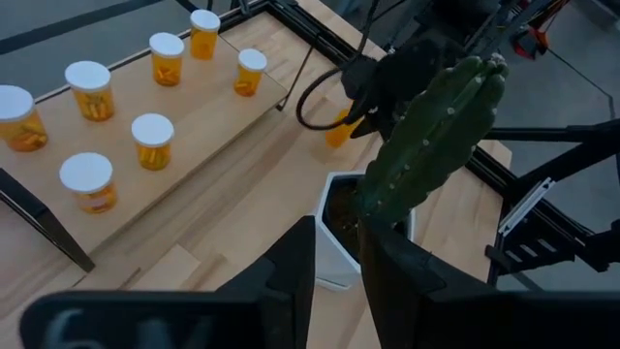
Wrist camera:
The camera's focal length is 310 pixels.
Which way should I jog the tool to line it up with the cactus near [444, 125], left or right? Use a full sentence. Aligning the TCP with the cactus near [444, 125] requires a shift to the right.
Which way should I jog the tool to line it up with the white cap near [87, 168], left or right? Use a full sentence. Aligning the TCP with the white cap near [87, 168] requires a shift to the left.
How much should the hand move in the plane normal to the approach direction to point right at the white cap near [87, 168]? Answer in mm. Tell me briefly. You'd move 240 mm left and 44 mm down.
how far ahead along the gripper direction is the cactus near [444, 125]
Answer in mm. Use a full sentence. Projected onto the approach axis, the distance from the fingertips to the cactus near [444, 125] comes to 146 mm.
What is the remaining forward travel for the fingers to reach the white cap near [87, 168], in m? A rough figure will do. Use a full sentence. In the pointing direction, the distance still to close between the jaws and the white cap near [87, 168] is 0.20 m.
